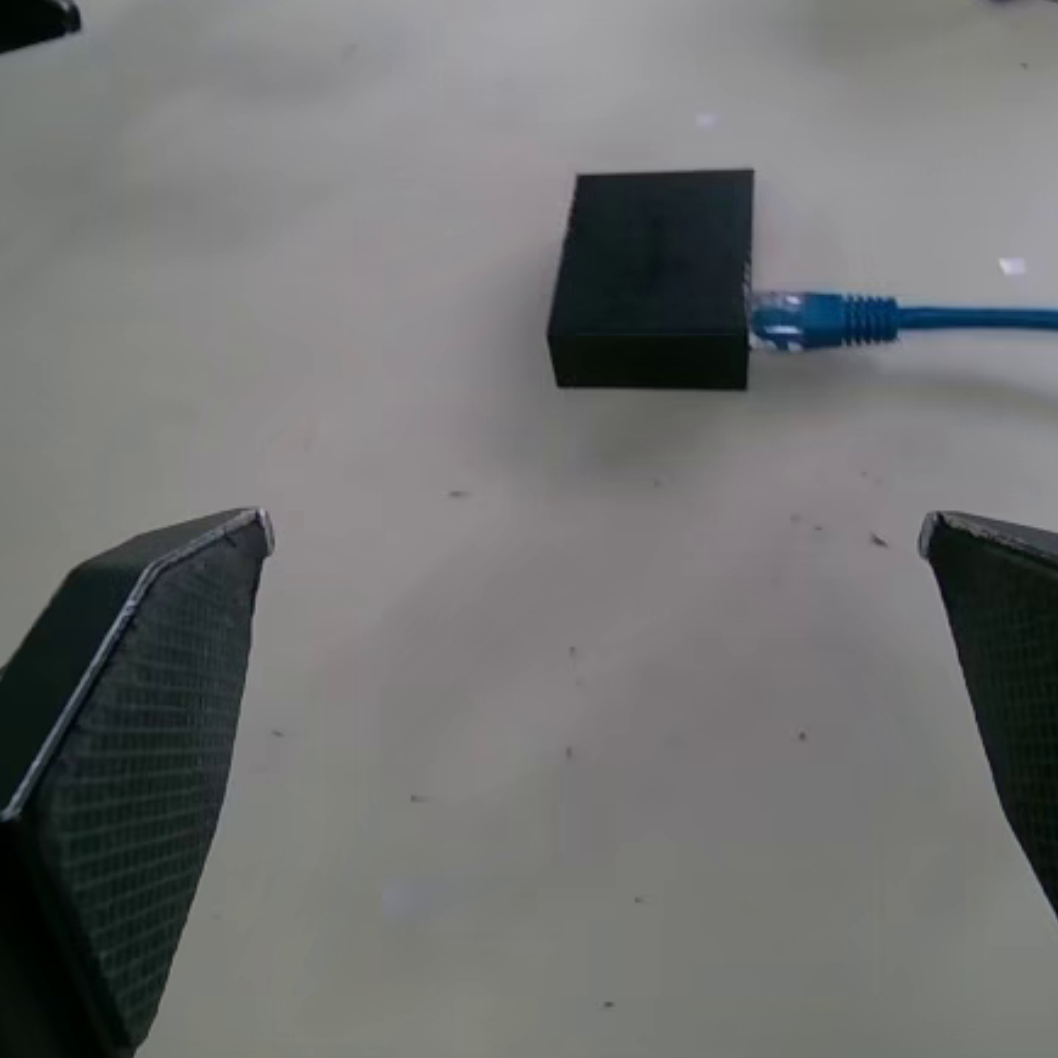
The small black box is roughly 1.6 inches across.
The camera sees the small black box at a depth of 8.3 inches.
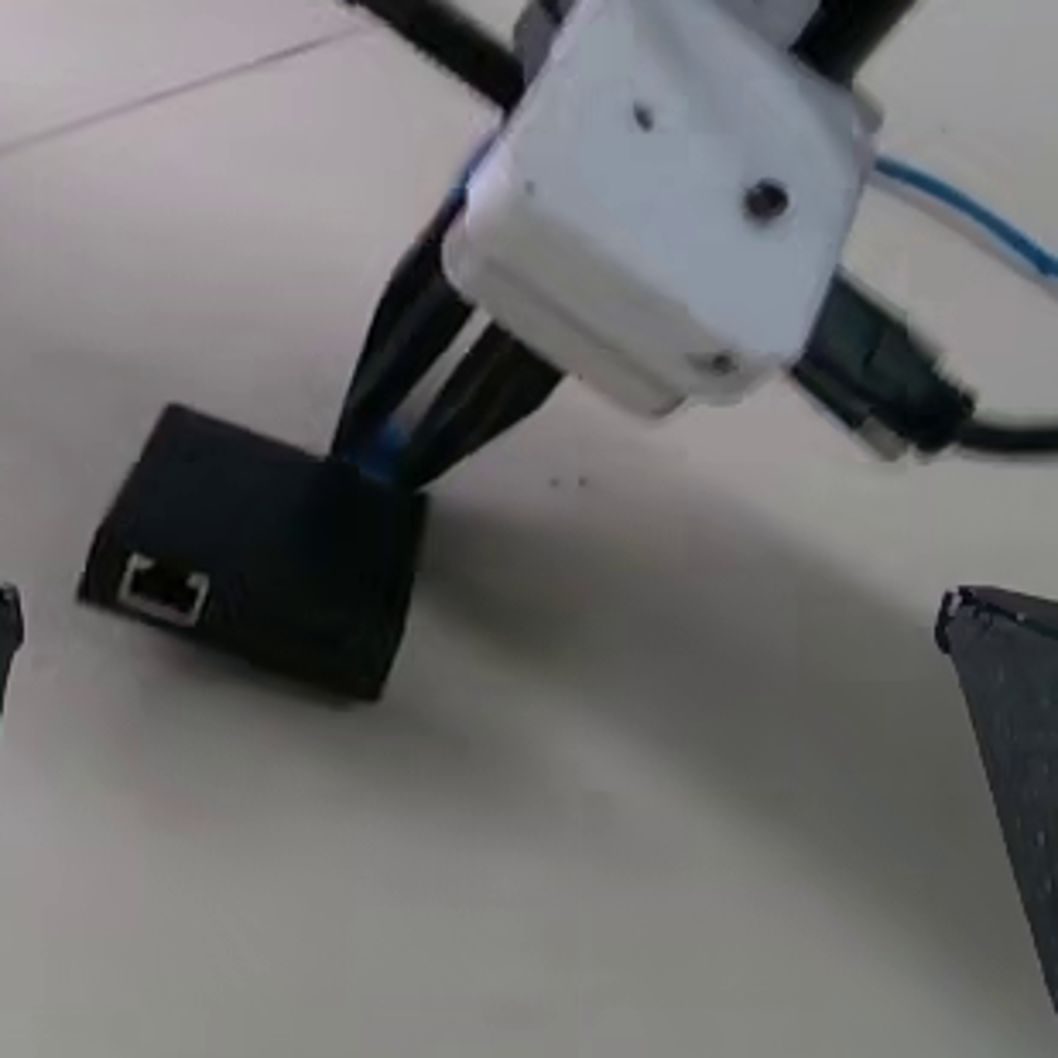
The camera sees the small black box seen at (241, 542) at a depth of 9.2 inches.
